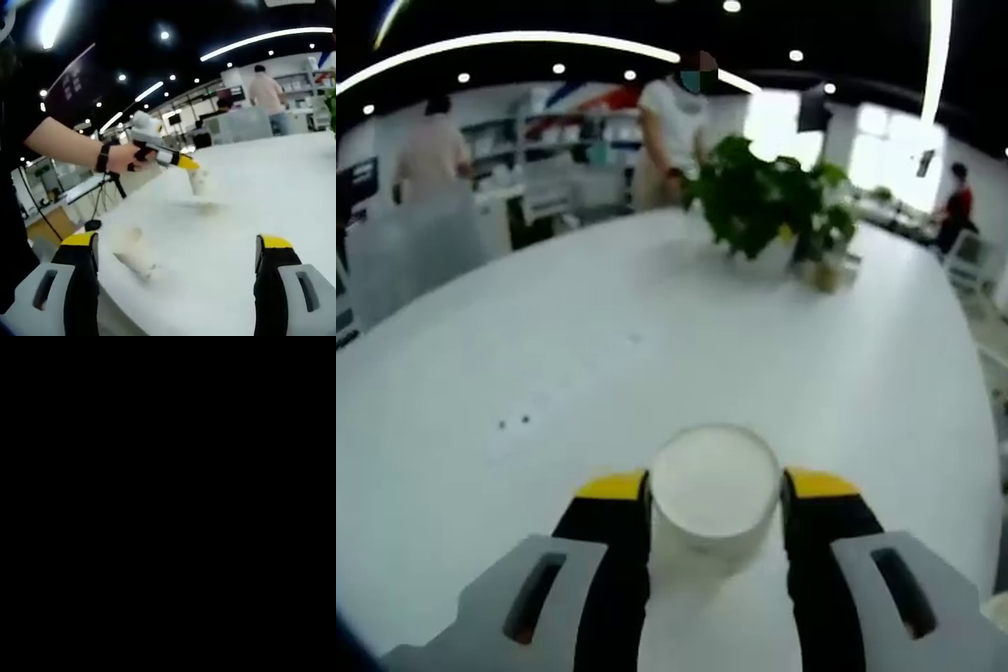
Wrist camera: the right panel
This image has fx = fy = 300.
Q: Quick one: depth of pixel x=739, y=201?
A: Roughly 51.2 centimeters from the viewpoint.
Q: Quick one: depth of the cup at x=714, y=490?
A: Roughly 9.8 centimeters from the viewpoint.
Q: Quick one: depth of the bench at x=580, y=364?
A: Roughly 39.5 centimeters from the viewpoint.
Q: Quick one: depth of pixel x=758, y=374?
A: Roughly 38.3 centimeters from the viewpoint.
Q: Quick one: depth of pixel x=788, y=95?
A: Roughly 355.4 centimeters from the viewpoint.
Q: Quick one: depth of pixel x=874, y=402?
A: Roughly 33.3 centimeters from the viewpoint.
Q: Q: distance between the cup at x=714, y=490 and the bench at x=580, y=364?
A: Approximately 32.9 centimeters.
Q: am i right that pixel x=518, y=199 is further from camera than pixel x=863, y=364
True or false?
A: True
